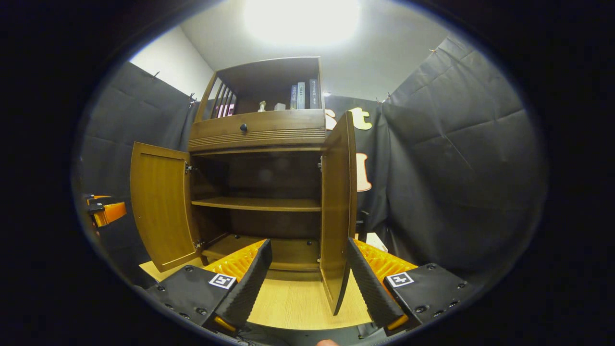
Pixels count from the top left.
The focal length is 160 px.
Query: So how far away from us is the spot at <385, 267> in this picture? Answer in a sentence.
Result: The depth is 81 mm.
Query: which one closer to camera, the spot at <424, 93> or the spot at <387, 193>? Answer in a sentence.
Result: The spot at <424, 93> is the nearer one.
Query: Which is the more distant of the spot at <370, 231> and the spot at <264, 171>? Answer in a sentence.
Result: The spot at <370, 231> is more distant.
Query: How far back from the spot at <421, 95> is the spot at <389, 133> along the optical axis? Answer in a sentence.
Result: It's 476 mm farther away.
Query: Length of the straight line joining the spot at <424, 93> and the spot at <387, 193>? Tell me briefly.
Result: About 883 mm apart.
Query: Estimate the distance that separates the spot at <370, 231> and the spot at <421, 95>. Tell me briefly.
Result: Roughly 1186 mm in a straight line.
